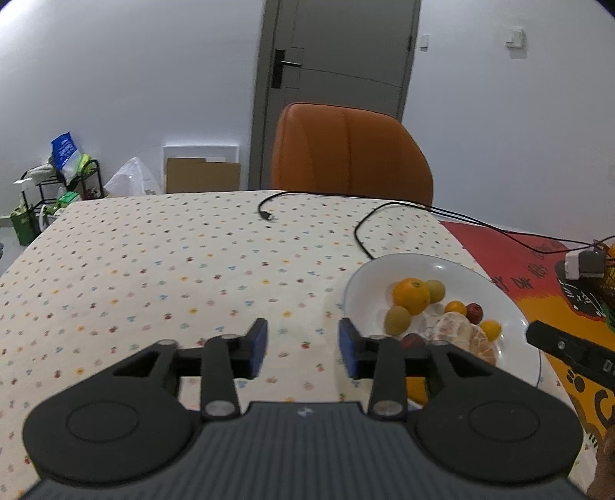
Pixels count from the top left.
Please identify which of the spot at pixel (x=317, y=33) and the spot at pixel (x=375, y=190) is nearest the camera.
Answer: spot at pixel (x=375, y=190)
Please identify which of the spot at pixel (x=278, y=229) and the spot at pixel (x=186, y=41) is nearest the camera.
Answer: spot at pixel (x=278, y=229)
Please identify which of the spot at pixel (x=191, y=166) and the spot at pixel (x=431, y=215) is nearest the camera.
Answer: spot at pixel (x=431, y=215)
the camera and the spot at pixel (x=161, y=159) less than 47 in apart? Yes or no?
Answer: no
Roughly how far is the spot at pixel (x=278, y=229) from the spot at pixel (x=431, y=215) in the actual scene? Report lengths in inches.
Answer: 12.3
